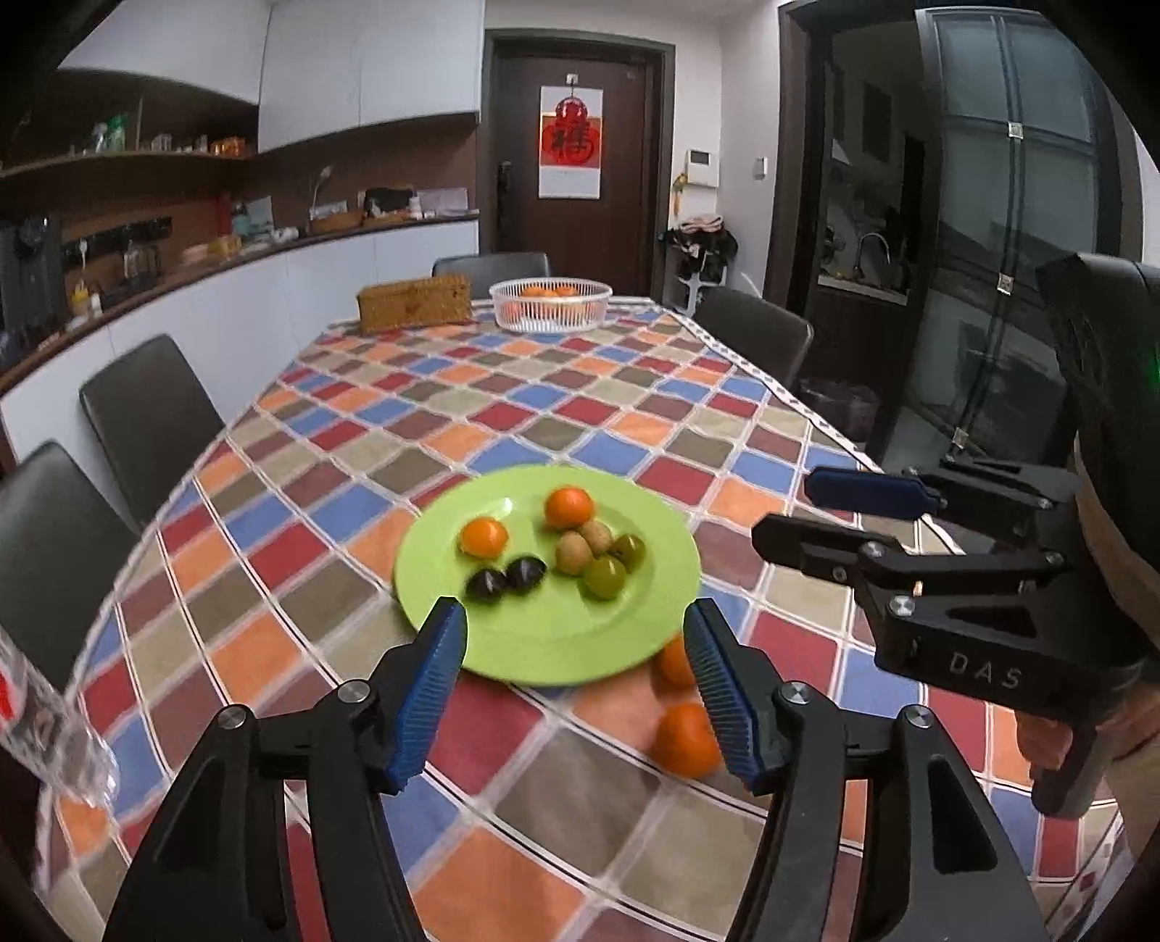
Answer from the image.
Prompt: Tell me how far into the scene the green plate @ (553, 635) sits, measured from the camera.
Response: 27.5 cm, roughly.

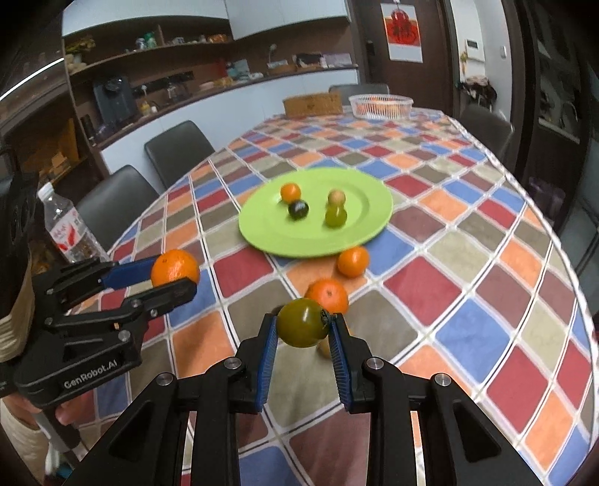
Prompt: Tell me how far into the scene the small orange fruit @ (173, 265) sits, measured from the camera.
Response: 14.0 cm, roughly.

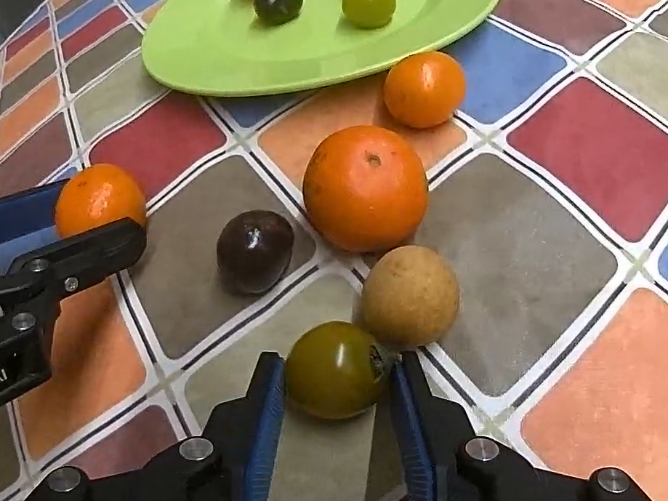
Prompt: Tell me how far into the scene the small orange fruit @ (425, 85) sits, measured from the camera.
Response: 16.0 cm, roughly.

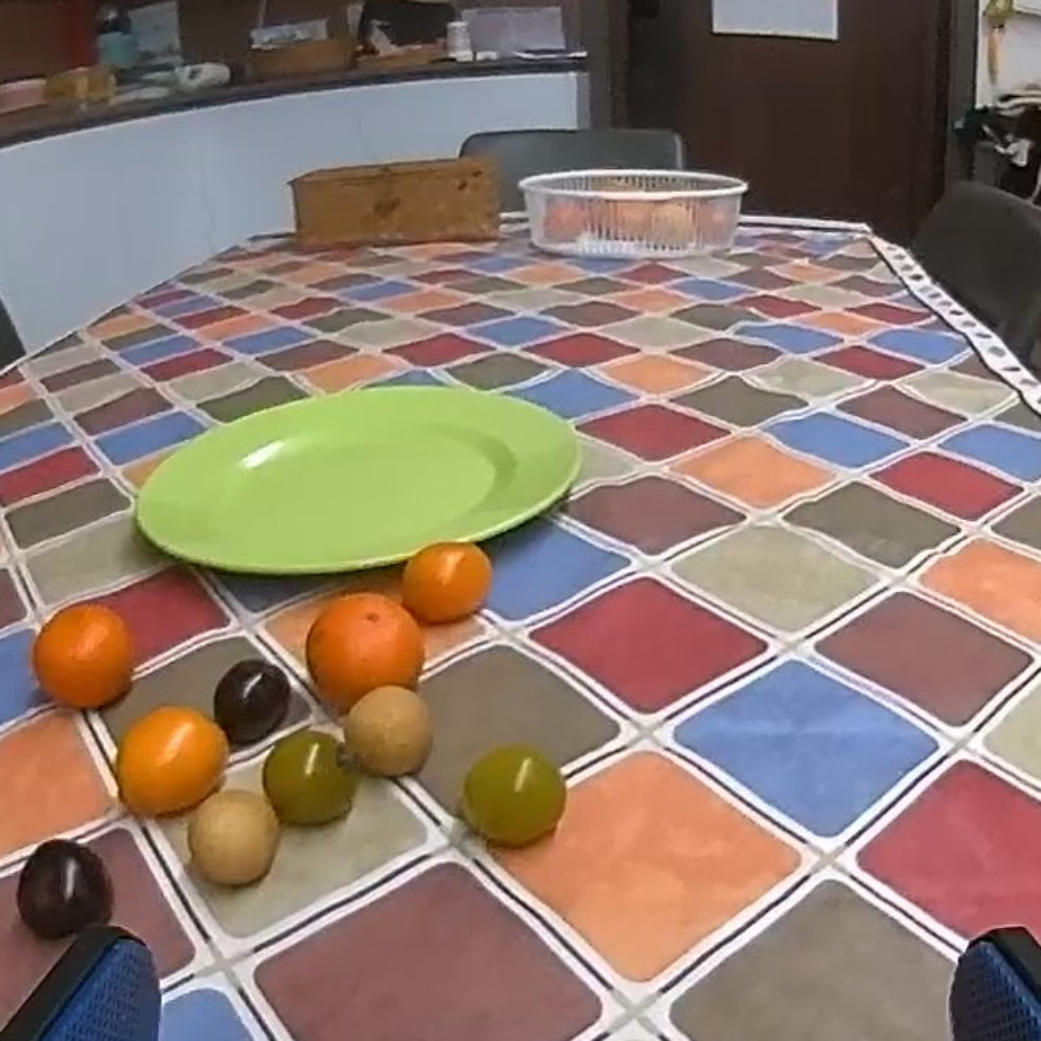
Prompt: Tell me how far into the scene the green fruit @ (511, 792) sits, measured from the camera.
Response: 26.5 cm, roughly.

